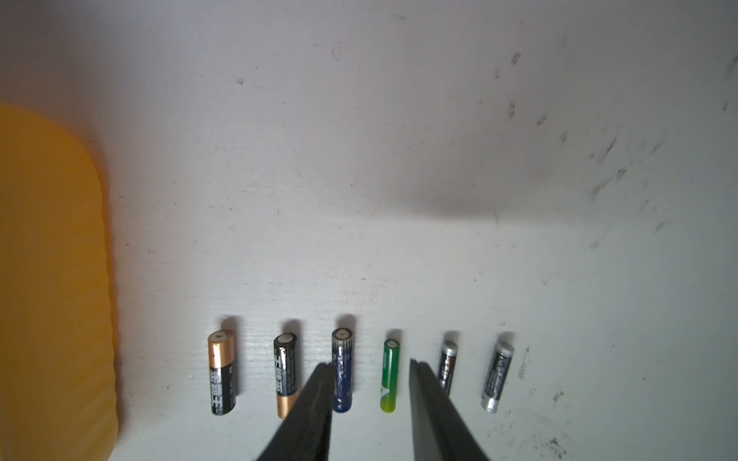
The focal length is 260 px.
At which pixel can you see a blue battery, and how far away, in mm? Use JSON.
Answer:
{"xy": [343, 375], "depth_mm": 158}

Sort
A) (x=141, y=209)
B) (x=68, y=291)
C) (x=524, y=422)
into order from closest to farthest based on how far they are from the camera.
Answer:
(x=68, y=291) < (x=141, y=209) < (x=524, y=422)

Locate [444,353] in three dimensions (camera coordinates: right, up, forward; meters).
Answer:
(0.047, -0.072, 0.161)

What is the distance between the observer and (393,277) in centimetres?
16.0

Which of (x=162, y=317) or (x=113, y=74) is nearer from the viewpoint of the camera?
(x=113, y=74)

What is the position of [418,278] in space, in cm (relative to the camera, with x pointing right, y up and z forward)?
(3.1, -2.9, 16.0)

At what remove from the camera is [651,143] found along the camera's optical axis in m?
0.146

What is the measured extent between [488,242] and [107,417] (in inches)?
10.00

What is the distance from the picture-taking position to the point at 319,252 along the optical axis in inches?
6.20

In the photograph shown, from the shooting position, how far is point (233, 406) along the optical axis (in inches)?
6.57

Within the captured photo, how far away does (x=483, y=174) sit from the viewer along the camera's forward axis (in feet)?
0.491

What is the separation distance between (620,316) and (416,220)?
0.143 meters

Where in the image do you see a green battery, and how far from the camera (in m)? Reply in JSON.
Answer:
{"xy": [389, 375], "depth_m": 0.161}

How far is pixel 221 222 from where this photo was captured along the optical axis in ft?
0.508

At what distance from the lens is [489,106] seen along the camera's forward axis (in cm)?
14.4

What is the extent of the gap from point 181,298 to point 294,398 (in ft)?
0.304

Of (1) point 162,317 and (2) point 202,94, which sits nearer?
(2) point 202,94

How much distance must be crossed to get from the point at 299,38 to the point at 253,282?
0.133m

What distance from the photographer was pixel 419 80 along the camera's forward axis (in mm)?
142
